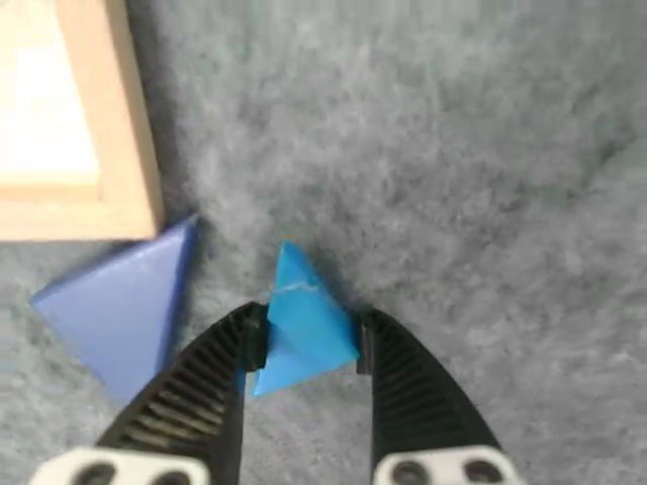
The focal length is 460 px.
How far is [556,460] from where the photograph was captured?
0.444 ft

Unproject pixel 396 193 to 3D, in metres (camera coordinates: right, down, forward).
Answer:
(0.018, -0.010, 0.103)

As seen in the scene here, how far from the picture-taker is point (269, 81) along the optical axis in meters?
0.09

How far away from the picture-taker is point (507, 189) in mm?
101

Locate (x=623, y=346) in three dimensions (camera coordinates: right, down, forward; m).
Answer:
(0.078, 0.028, 0.117)

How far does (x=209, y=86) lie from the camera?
0.312 feet

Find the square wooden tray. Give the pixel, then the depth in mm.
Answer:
[112, 132], 91 mm

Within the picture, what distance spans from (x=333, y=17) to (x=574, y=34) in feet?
0.15

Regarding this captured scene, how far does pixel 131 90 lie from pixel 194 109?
1.3 cm

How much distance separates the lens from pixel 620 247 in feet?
0.35

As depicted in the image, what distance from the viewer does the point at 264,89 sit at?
95 millimetres

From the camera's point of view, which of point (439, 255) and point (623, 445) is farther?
point (623, 445)

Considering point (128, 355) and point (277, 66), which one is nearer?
point (277, 66)

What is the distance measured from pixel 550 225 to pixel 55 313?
0.12 meters

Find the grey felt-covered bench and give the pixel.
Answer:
(455, 152)

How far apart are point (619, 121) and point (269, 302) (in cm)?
8.7

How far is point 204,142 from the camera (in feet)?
0.33

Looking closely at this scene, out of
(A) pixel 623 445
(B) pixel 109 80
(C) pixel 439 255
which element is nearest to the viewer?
(B) pixel 109 80

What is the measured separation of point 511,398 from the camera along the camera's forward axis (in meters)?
0.13
